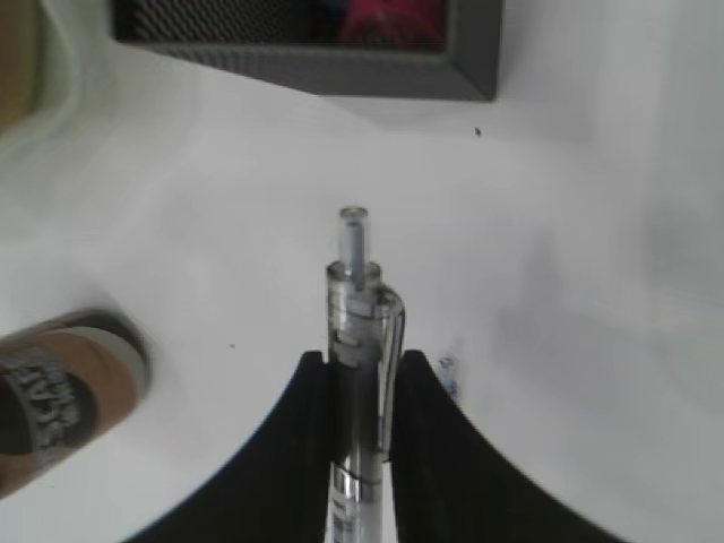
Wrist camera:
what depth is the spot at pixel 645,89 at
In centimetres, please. 19 centimetres
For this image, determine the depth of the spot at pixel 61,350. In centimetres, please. 24 centimetres
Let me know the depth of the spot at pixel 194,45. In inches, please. 5 inches
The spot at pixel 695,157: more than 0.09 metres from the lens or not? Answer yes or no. Yes
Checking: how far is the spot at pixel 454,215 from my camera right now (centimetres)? 21 centimetres
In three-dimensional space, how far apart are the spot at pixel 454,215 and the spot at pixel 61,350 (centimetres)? 17 centimetres
